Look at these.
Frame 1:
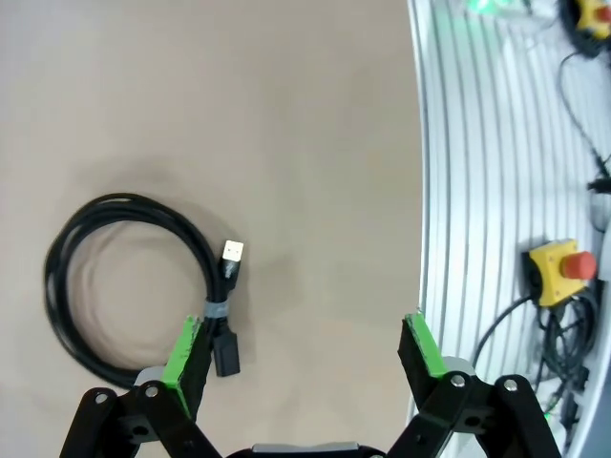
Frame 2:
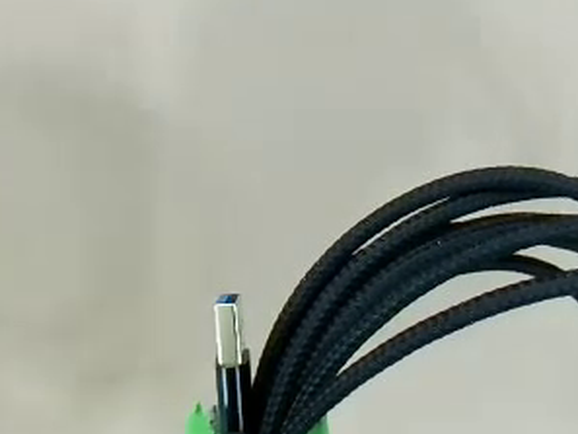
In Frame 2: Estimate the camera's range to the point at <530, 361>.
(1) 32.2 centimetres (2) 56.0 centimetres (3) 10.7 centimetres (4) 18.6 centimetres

(1) 32.2 centimetres

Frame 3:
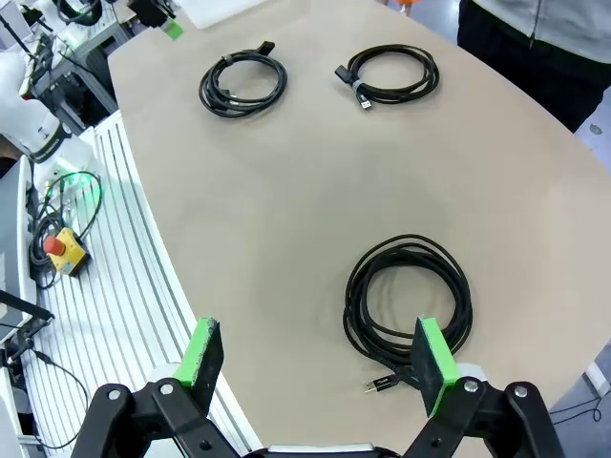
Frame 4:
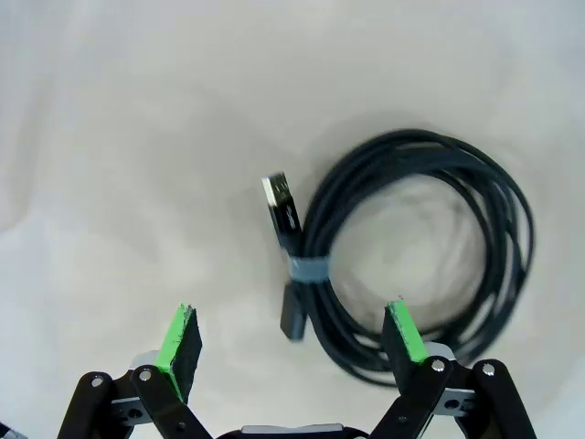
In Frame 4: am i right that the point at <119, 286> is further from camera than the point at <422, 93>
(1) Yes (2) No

(1) Yes

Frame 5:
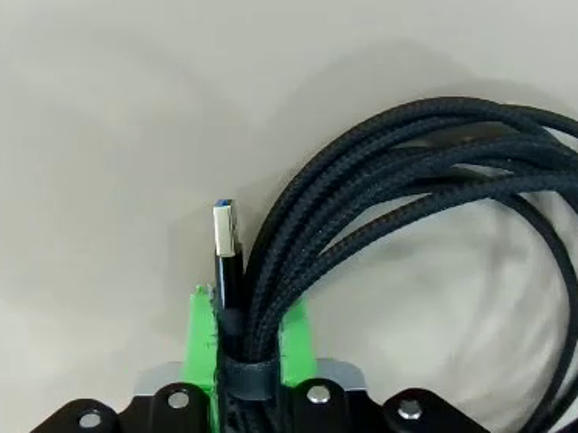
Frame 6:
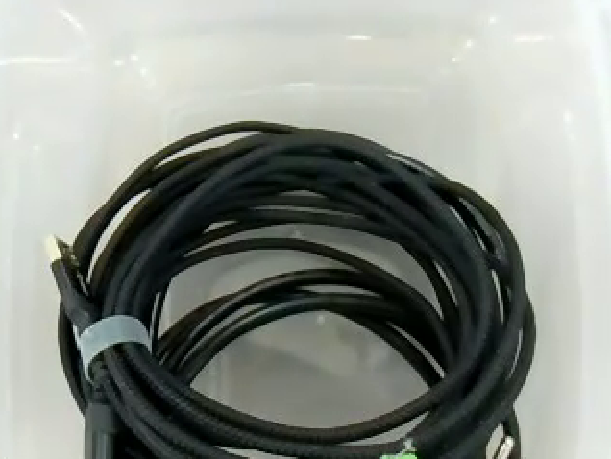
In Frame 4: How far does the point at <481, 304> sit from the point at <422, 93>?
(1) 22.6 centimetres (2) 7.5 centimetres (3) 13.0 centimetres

(3) 13.0 centimetres

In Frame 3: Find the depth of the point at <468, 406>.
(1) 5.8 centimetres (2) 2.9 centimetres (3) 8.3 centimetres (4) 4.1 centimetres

(3) 8.3 centimetres

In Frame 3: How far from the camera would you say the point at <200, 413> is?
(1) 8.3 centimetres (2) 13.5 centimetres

(1) 8.3 centimetres

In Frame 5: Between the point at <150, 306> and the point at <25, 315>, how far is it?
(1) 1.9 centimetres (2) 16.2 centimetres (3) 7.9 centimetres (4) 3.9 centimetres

(4) 3.9 centimetres

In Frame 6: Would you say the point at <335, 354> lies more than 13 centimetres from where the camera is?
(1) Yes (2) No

(1) Yes

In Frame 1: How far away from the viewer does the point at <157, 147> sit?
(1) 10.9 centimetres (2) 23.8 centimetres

(2) 23.8 centimetres

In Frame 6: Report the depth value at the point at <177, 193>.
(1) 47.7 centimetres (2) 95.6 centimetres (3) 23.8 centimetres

(3) 23.8 centimetres

